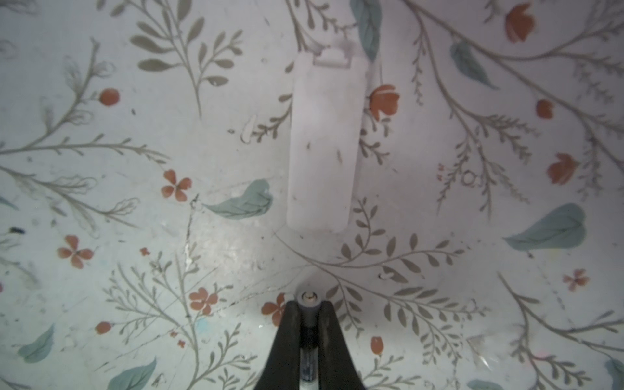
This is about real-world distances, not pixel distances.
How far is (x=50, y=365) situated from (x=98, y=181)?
0.308ft

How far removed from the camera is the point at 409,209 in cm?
9.1

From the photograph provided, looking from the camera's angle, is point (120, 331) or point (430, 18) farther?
point (120, 331)

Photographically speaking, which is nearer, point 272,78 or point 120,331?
point 272,78

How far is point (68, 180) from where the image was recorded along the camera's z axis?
89 mm

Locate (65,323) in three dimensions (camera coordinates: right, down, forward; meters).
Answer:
(-0.114, 0.058, 0.101)

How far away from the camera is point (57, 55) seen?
0.080 metres

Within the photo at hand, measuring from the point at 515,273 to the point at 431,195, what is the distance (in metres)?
0.053

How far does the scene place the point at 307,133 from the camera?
0.255 ft

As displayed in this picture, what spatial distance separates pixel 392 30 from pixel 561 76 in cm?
6.6

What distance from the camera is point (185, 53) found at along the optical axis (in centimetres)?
8.0

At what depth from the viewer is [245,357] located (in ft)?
0.345

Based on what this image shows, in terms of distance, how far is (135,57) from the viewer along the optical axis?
80 millimetres

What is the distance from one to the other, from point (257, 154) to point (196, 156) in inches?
0.96

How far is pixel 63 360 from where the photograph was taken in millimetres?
105

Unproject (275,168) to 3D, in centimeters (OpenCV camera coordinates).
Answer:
(-1.4, -0.8, 8.8)

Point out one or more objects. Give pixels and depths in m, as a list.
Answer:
- floral counter (101, 201): 0.090 m
- flat white plastic battery cover (324, 145): 0.079 m
